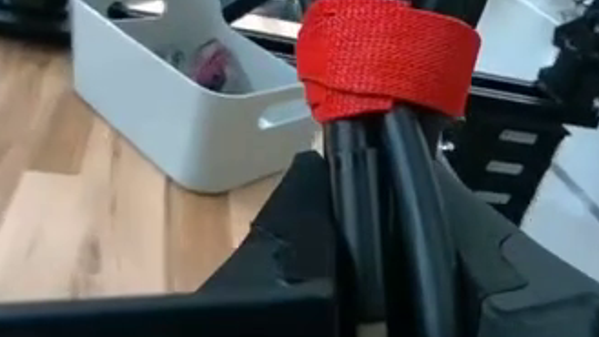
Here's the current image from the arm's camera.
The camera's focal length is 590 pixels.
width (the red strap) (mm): 16
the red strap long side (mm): 27
